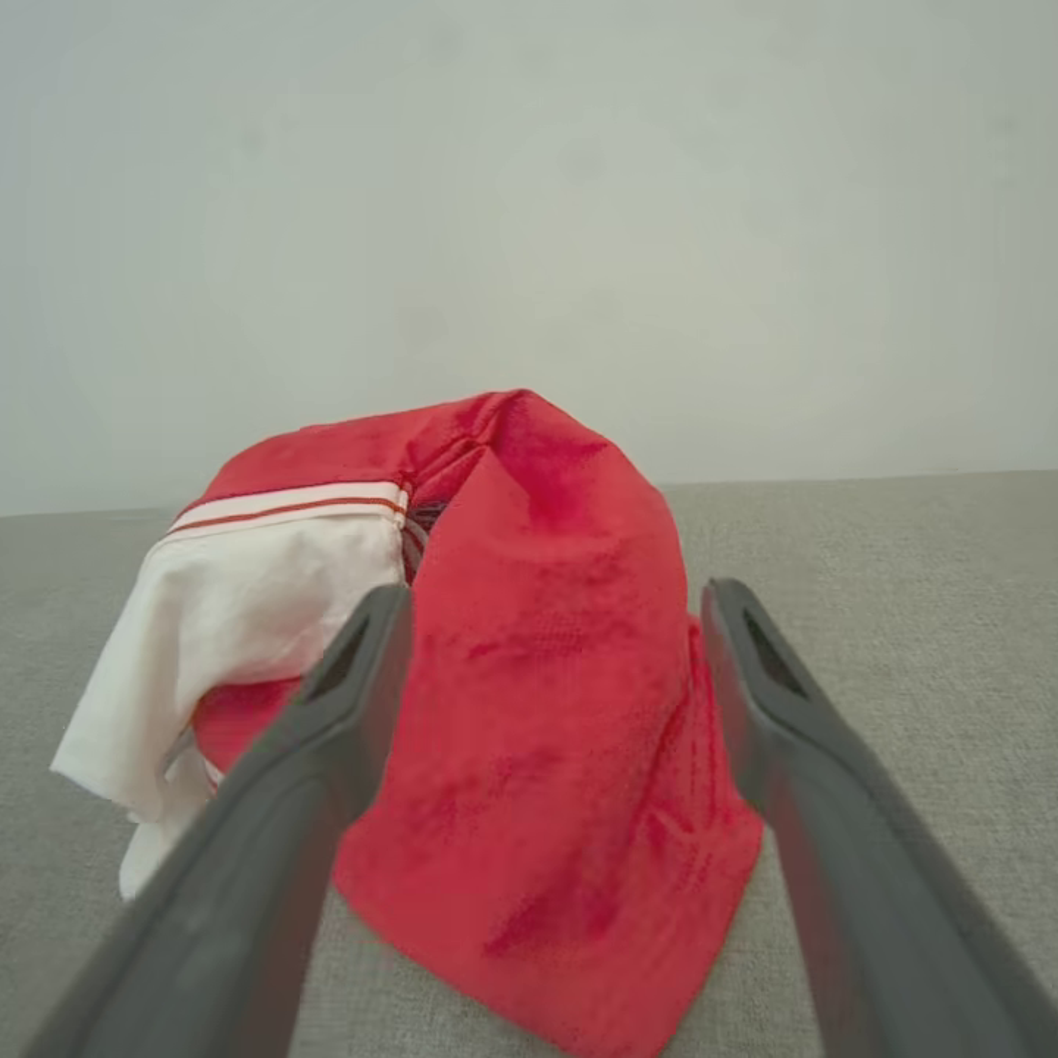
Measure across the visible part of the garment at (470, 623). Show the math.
Actual span ≈ 19.6 cm
Edge pixels: (365, 920), (549, 404)
Apparent span = √((549 - 365)² + (920 - 404)²) = 548 px
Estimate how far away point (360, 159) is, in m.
0.566
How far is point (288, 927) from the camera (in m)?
0.070
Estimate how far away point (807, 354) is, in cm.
60.0
